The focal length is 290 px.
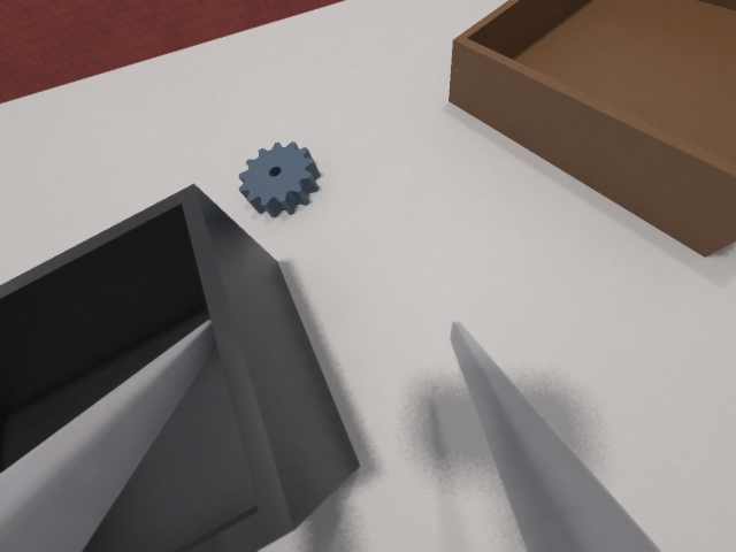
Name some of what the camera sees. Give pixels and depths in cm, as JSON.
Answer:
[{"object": "tray", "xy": [630, 73], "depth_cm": 17.5}, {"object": "gear", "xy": [283, 184], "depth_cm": 17.7}, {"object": "bin", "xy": [135, 317], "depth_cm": 14.6}]

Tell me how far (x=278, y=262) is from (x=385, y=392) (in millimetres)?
94

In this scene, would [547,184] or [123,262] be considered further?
[547,184]

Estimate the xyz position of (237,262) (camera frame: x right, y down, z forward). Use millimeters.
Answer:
(-49, -5, 111)

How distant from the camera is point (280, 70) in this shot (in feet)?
0.812

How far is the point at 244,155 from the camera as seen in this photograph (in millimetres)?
214

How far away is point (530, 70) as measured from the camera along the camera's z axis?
0.144m

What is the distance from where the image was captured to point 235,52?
0.272m

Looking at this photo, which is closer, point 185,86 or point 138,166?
point 138,166

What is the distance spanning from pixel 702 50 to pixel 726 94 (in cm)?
3.8

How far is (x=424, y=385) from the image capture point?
13.2 centimetres

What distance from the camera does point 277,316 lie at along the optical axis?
12.2 centimetres

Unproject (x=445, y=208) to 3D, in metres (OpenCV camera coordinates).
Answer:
(0.044, -0.038, 0.165)

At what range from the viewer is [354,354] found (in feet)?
0.469

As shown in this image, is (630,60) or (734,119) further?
(630,60)

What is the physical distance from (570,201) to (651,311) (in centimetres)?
6.2

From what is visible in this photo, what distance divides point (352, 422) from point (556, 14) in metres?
0.282

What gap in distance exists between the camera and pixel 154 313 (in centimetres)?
15.0
